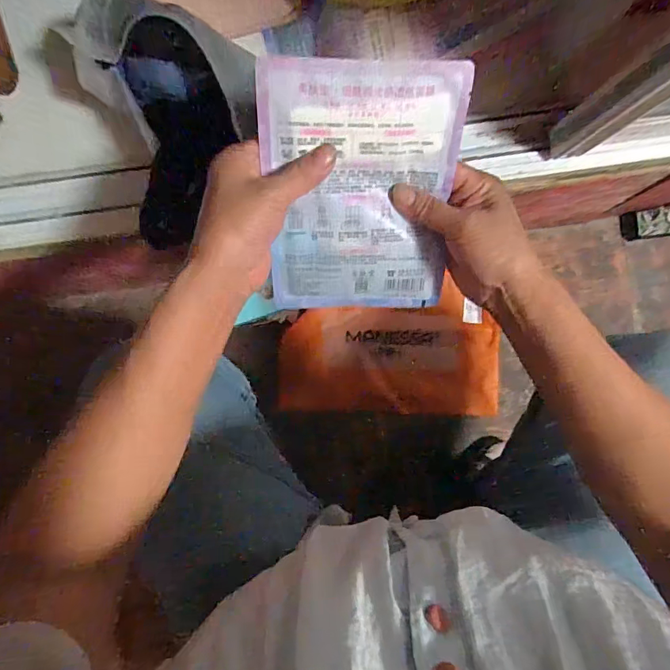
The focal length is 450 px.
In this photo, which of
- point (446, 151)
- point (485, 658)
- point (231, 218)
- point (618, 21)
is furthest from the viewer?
point (618, 21)

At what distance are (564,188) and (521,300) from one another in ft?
1.24

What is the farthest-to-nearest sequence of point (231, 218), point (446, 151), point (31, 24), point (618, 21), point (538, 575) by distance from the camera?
point (31, 24) > point (618, 21) > point (446, 151) > point (231, 218) > point (538, 575)

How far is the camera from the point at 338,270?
346 mm

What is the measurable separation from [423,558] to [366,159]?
24.6cm

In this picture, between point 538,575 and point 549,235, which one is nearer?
point 538,575

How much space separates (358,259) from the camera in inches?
13.39

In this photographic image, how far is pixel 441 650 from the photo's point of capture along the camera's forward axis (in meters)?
0.19

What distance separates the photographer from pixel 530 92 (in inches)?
17.99

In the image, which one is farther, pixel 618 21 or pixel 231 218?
pixel 618 21

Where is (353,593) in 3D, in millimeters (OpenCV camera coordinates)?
(8, 119, 209)

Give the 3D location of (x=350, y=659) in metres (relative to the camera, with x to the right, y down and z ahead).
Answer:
(0.006, 0.124, 0.173)

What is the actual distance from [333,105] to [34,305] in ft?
1.51

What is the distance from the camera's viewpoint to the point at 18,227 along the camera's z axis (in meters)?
0.50

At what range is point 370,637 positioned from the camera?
0.628ft

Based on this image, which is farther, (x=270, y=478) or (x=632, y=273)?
(x=632, y=273)

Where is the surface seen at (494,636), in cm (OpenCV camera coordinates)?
(6.7, 12.6, 19.0)

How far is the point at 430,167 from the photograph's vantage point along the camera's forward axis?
317mm

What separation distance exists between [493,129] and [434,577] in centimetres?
45.3

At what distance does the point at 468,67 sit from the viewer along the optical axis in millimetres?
279

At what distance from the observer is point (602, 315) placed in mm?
777

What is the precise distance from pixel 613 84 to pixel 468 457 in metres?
0.53

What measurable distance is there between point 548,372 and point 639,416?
5.9cm
